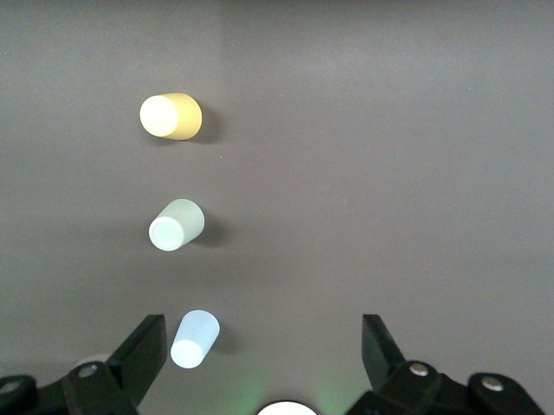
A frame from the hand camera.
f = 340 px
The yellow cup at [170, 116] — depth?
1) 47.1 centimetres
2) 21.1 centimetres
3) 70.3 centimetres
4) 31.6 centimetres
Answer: 1
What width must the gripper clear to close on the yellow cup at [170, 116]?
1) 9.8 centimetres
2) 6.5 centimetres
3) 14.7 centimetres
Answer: 2
